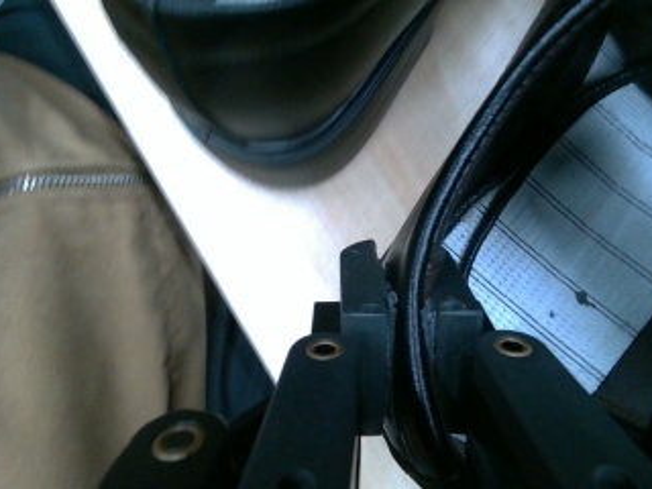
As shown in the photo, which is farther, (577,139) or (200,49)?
(577,139)

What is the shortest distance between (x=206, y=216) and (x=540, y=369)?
0.154 metres

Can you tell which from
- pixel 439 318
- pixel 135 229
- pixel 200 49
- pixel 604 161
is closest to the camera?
pixel 439 318

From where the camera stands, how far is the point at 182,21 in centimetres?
9.7

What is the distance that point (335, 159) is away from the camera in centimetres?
18.2

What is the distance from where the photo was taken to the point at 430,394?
0.076 metres

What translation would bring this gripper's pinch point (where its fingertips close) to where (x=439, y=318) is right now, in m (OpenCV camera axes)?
(0.004, 0.006, -0.036)

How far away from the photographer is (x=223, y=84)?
11.6 centimetres

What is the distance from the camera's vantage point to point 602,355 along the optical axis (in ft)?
0.538

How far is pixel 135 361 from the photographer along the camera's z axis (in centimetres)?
21.1

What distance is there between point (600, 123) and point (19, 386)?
25.0 cm

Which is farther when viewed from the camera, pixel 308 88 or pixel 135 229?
pixel 135 229

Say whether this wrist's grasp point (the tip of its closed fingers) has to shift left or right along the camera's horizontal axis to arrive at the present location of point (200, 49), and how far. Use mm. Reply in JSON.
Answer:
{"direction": "left", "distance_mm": 45}

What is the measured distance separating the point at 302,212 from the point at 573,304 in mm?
113

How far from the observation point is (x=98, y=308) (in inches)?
8.16

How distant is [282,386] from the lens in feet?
0.207

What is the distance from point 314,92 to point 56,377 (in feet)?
0.527

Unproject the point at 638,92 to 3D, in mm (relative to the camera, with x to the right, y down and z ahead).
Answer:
(119, -58, 160)

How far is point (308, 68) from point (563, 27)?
0.062 metres

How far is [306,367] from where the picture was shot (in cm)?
6.7

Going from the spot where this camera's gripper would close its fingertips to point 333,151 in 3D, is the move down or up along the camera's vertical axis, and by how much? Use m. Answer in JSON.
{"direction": "up", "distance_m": 0.045}

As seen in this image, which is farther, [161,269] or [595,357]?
[161,269]

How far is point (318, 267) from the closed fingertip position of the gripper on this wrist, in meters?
0.071

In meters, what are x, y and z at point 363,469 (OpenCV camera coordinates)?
(0.015, 0.089, 0.175)

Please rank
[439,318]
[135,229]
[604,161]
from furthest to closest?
1. [135,229]
2. [604,161]
3. [439,318]

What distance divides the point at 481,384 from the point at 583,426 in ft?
0.050

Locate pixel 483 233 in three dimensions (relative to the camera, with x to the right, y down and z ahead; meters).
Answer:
(0.062, -0.004, 0.169)
